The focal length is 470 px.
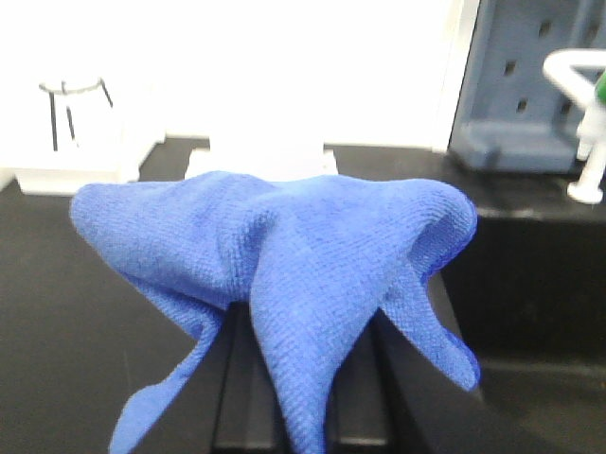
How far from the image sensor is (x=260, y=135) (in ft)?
2.167

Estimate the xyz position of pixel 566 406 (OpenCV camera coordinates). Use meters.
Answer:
(0.386, 0.286, 0.690)

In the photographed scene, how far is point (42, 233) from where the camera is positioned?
55.9 cm

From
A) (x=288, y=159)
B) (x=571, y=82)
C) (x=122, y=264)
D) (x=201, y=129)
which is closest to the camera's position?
(x=122, y=264)

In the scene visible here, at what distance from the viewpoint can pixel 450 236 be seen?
0.115 meters

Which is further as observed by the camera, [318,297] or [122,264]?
[122,264]

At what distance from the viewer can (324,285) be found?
9.5 centimetres

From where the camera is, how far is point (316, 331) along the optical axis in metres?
0.088

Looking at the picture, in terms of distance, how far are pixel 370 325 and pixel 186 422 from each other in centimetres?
4.4

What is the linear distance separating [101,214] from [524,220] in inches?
24.31

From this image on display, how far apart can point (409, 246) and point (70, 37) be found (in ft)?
2.532

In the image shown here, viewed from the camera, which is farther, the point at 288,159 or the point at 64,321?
the point at 288,159

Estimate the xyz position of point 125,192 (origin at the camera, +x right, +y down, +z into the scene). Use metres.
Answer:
(-0.047, -0.005, 0.125)

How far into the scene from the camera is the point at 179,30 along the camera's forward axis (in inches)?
28.26

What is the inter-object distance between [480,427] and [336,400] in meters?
0.024

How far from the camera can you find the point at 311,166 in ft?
2.249

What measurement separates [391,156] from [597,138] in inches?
12.85

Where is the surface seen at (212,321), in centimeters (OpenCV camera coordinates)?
(-2.2, 2.7, 11.6)

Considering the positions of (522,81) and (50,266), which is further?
(522,81)

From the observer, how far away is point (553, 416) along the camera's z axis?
67.7 centimetres

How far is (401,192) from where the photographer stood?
114 mm

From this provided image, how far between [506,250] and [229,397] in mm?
644

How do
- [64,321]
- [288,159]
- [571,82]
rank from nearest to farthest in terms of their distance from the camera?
[64,321], [571,82], [288,159]
